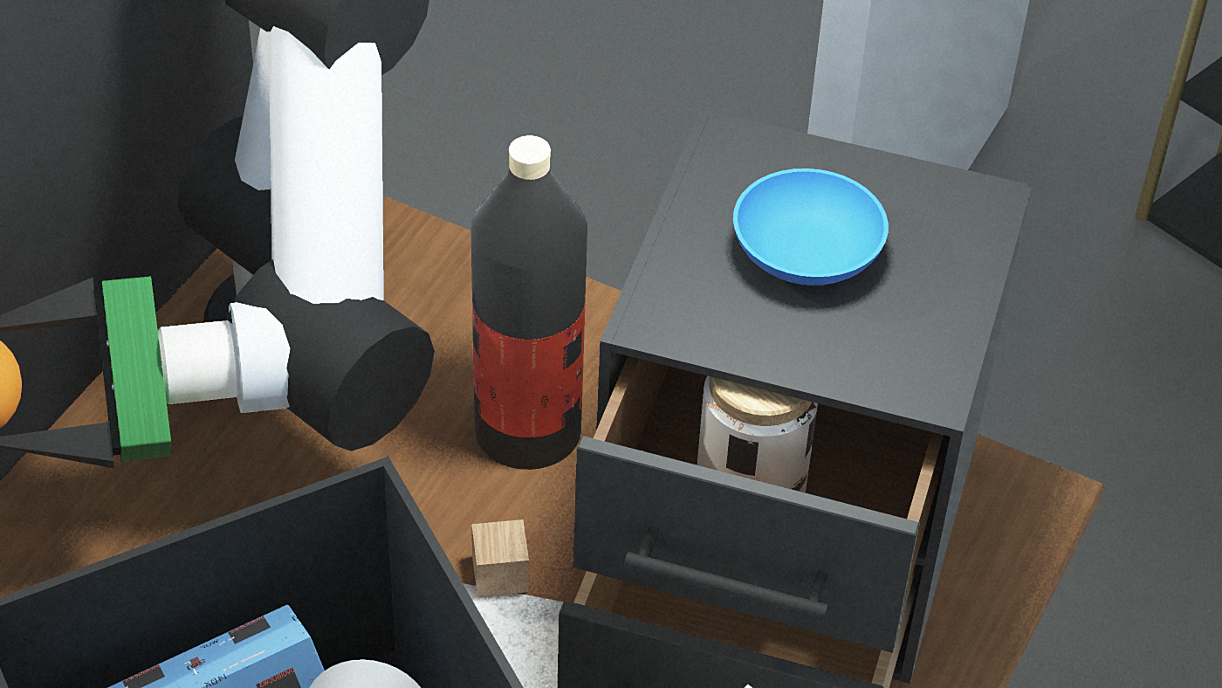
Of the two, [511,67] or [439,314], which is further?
[511,67]

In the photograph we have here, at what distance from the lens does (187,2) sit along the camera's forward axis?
6.488ft

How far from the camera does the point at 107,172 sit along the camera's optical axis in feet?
6.442

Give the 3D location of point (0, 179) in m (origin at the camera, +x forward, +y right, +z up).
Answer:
(1.825, -0.472, 0.127)

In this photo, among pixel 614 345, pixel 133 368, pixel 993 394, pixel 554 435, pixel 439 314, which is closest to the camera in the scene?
pixel 614 345

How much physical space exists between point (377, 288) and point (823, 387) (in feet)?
1.222

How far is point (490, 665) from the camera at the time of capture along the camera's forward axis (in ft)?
5.064

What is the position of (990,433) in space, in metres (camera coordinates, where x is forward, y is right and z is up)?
(2.821, 0.453, -0.107)

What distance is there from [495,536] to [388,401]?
0.449 feet

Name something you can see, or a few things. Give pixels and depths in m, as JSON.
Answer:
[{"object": "bottle", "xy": [528, 313], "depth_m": 1.786}]

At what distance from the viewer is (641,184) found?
309.7cm

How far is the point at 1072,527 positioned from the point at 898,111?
85.8cm

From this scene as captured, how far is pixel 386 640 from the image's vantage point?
1777 mm

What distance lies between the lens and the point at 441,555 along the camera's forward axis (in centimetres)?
158.1

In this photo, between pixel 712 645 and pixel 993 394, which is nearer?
pixel 712 645

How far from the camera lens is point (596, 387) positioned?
198.4cm

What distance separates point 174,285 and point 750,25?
4.538 ft

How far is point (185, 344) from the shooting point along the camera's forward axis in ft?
5.714
